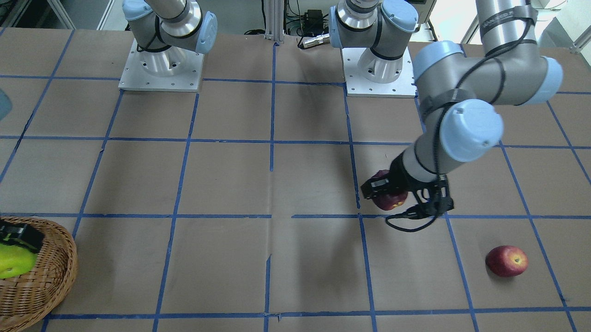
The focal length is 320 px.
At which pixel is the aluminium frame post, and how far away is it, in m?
(274, 9), 1.090 m
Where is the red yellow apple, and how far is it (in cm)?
(502, 260), 76.6 cm
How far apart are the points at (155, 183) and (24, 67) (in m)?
0.666
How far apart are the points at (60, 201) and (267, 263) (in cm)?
57.0
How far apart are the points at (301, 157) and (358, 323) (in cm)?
46.1
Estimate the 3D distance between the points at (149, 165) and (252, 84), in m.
0.421
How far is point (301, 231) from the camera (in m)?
0.834
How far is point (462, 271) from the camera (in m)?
0.802
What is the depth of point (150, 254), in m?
0.791
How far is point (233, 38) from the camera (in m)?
1.185
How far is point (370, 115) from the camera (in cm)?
103.8
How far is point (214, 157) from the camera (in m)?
0.936
